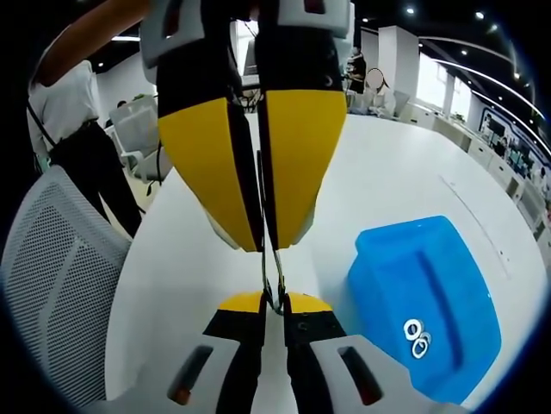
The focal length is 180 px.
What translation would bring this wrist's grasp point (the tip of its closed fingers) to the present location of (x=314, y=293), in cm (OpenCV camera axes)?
(2.8, 0.8, 1.6)

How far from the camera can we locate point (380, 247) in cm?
13.0

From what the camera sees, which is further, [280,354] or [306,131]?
[280,354]

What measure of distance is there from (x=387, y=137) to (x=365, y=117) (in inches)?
9.00

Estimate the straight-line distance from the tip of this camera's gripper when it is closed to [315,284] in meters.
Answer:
0.037

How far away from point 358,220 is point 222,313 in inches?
7.11

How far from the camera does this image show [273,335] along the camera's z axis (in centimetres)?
11.5

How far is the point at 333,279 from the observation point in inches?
5.90

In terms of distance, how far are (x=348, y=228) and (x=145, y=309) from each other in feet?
0.753

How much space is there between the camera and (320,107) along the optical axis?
0.130 ft

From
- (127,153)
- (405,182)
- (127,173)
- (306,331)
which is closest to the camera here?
(306,331)

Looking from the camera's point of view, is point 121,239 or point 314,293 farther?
point 121,239

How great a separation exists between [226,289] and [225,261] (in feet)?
0.096

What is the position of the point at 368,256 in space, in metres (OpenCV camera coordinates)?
(0.060, 0.030, 0.107)

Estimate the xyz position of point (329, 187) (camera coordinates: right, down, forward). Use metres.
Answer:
(0.074, -0.033, 0.249)

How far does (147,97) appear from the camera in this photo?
99.3 cm

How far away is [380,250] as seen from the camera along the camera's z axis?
13.3cm

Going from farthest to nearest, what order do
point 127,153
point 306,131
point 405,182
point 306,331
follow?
point 127,153, point 405,182, point 306,331, point 306,131

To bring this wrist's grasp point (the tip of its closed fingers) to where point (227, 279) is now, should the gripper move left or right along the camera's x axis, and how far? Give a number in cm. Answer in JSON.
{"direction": "left", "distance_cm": 4.8}

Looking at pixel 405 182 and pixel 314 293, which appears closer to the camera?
pixel 314 293

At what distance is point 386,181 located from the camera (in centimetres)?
26.3

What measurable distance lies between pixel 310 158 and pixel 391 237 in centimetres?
12.0

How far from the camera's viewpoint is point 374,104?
1.702 metres

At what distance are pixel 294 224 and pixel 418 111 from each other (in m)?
3.644

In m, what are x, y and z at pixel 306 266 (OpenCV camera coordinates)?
(0.028, 0.051, 0.161)

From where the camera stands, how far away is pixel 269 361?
0.326ft

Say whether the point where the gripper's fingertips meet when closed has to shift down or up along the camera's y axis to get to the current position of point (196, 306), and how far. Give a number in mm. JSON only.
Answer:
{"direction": "down", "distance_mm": 21}
